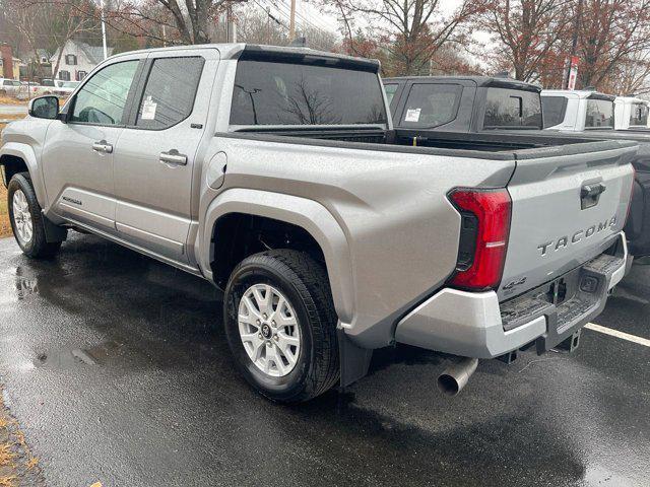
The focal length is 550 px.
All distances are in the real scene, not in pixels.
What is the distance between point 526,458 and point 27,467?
2368 mm

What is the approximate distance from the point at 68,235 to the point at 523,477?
19.0ft

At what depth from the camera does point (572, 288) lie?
9.70 ft

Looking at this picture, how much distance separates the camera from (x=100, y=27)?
48719 mm

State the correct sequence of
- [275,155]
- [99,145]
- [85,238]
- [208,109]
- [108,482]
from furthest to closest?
[85,238] > [99,145] > [208,109] > [275,155] > [108,482]

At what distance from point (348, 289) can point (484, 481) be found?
1.09 meters

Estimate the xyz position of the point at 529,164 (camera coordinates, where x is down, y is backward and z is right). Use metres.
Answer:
(-0.32, -2.23, 0.83)

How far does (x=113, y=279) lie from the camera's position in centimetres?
507

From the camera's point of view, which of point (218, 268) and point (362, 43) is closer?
point (218, 268)

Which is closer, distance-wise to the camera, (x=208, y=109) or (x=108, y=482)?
(x=108, y=482)

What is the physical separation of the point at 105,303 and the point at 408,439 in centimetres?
283

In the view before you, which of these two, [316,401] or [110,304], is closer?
[316,401]

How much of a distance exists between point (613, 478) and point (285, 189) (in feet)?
6.94

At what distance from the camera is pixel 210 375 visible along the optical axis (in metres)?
3.41

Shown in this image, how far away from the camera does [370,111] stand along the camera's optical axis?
432 centimetres

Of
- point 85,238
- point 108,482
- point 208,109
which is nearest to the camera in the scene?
point 108,482

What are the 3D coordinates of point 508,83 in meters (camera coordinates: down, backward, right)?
(-1.79, -6.13, 2.05)

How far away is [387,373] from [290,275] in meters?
1.09

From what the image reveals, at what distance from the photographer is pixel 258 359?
3.21 metres

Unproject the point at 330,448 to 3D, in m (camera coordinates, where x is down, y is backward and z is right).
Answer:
(1.03, -2.74, 0.03)

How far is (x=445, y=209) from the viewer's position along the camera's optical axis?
2.25 m

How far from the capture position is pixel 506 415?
309 centimetres

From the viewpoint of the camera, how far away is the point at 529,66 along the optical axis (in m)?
15.6
